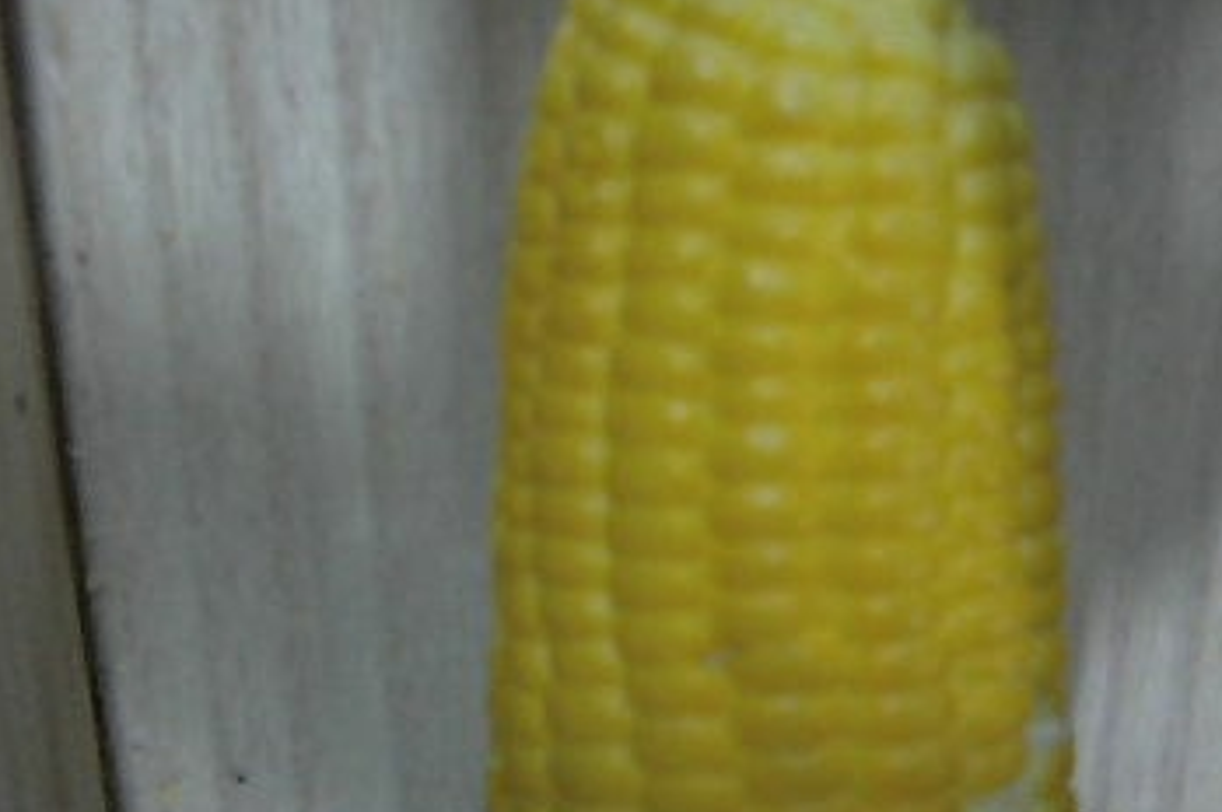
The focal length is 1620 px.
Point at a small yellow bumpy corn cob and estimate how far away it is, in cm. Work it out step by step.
Pixel: (782, 789)
Edges: (507, 361), (1050, 355)
Size in the image = √((1050 - 507)² + (361 - 355)²) = 543 px
True size ≈ 4.4 cm
Depth = focal length · true size / size in the image = 1620 · 4.4 / 543 = 13.1 cm
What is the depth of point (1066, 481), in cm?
21.1
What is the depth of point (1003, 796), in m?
0.130
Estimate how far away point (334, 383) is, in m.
0.206
